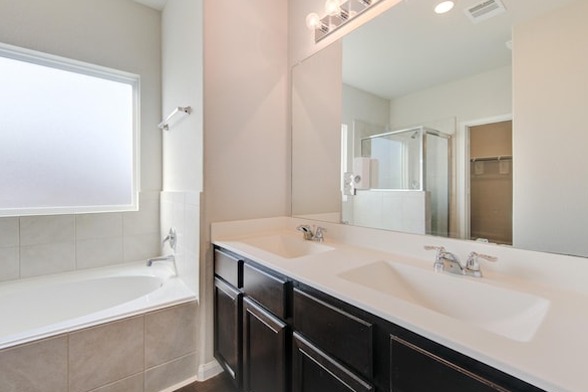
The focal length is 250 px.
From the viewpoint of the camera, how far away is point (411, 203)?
119 cm

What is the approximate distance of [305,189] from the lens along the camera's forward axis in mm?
1790

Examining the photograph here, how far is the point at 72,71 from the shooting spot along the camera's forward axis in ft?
6.59

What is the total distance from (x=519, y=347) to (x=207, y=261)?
146 centimetres

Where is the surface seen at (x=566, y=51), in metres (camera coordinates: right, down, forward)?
(0.88, -0.46, 0.80)

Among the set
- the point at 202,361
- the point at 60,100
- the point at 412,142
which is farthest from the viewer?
the point at 60,100

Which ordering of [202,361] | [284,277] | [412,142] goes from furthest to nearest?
[202,361] > [412,142] > [284,277]

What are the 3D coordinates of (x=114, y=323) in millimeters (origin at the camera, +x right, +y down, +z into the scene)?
(-928, 656, 1321)

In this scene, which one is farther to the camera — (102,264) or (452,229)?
(102,264)

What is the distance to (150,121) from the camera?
7.44 feet

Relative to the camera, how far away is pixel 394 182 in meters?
1.28

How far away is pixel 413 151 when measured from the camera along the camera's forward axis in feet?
3.89

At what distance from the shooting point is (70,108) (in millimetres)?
2008

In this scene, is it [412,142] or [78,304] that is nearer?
[412,142]

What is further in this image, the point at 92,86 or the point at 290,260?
the point at 92,86

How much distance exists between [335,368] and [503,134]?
996 mm

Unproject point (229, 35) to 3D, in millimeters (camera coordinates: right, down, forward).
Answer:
(-417, -1034, 1608)

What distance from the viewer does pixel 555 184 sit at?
0.83 meters

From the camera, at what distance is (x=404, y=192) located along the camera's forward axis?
1225mm

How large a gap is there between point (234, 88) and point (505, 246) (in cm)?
162

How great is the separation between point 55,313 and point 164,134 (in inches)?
60.1

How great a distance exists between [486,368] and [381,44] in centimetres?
141

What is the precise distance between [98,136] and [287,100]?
162 centimetres
